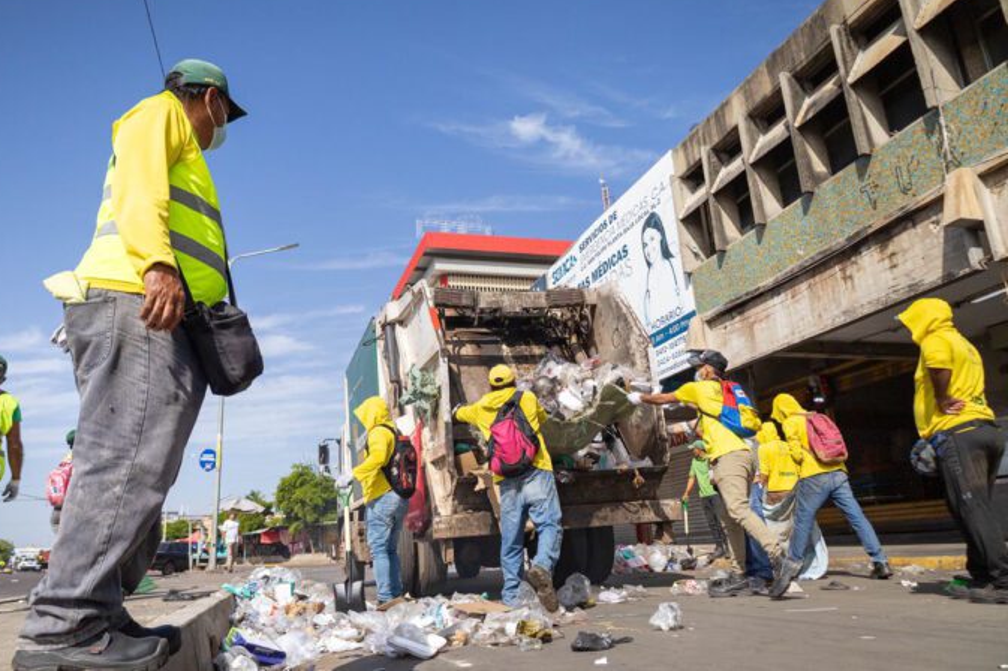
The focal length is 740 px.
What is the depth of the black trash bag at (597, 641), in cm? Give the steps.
Edges: (571, 641), (630, 641)
Actual size: about 30.0 cm
Size in the image = 630 - 571 = 59 px
Depth = focal length * actual size / size in the image = 740 * 30.0 / 59 = 376.3 cm
